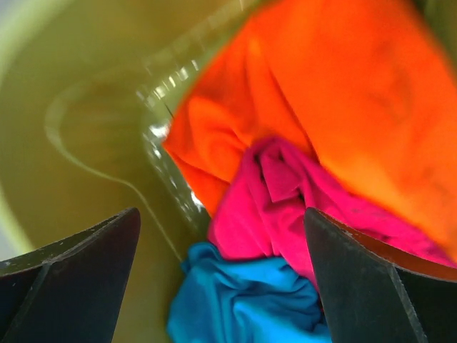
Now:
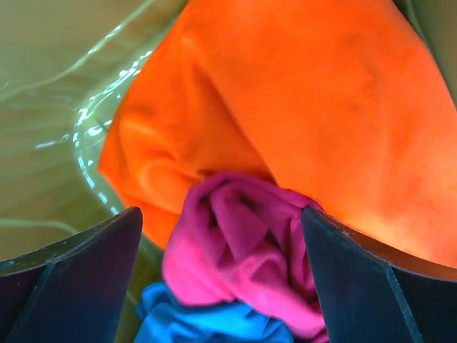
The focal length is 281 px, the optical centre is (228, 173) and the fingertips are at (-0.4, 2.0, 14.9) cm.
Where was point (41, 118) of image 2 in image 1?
[119, 100]
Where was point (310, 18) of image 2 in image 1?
[351, 28]
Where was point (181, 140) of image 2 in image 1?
[240, 117]
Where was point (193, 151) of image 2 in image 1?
[250, 126]
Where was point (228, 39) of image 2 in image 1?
[285, 41]
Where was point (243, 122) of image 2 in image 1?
[294, 102]
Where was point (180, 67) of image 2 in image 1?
[245, 60]
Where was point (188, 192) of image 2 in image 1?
[243, 156]
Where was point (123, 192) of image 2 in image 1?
[184, 162]
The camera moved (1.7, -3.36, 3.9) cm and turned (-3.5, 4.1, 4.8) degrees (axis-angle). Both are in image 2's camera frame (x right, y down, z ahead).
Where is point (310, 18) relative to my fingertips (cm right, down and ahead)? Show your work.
Same point in image 1: (351, 28)
Lens distortion: small, but the parallax is too slight for a reliable depth
Depth ≈ 13.6 cm
Right of the camera = (x - centre x) * depth / focal length = (310 - 228) * 13.6 / 281 = 4.0 cm
Down from the camera = (y - centre y) * depth / focal length = (18 - 173) * 13.6 / 281 = -7.5 cm
From the fingertips = (right, down, depth) - fingertips = (4.0, -7.5, 13.6) - (-0.4, 2.0, 14.9) = (4.4, -9.5, -1.3) cm
Between the fingers? no
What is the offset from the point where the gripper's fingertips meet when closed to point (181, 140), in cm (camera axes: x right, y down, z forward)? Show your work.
Same point in image 1: (240, 117)
Lens distortion: small
Corrected for the turn = (240, 117) rotated by (3.5, -4.1, -4.8) degrees = (214, 99)
Shift in y = 99 - 140 = -41 px
Pixels from centre = 99 - 173 = -74 px
Depth = (focal length * move down - pixels from centre * move ahead) / shift = (281 * (-3.36) - (-74) * 3.9) / (-41) = (-944.16 - (-288.6)) / (-41) = -655.56 / (-41) = 16.0 cm
Right of the camera = (x - centre x) * depth / focal length = (181 - 228) * 16.0 / 281 = -2.7 cm
Down from the camera = (y - centre y) * depth / focal length = (140 - 173) * 16.0 / 281 = -1.9 cm
From the fingertips = (right, down, depth) - fingertips = (-2.7, -1.9, 16.0) - (-0.4, 2.0, 14.9) = (-2.3, -3.9, 1.1) cm
Between the fingers? no
